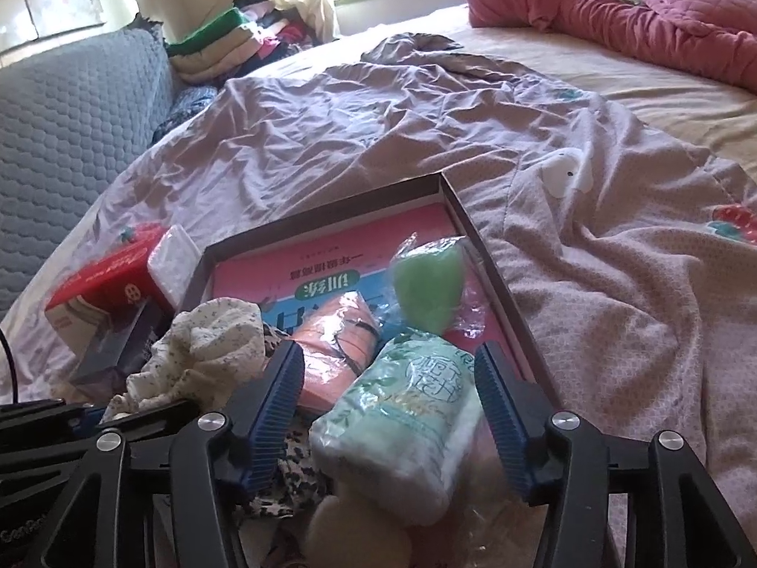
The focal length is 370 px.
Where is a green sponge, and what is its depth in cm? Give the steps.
Location: (428, 275)
Endpoints: (421, 247), (444, 331)
Apparent size = √((444 − 421)² + (331 − 247)²) = 87 px
Physical size ≈ 4.9 cm
Distance = focal length × physical size ÷ apparent size = 370 × 4.9 ÷ 87 = 20.8 cm
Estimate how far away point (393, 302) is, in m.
0.243
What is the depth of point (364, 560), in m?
0.098
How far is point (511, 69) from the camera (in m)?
0.554
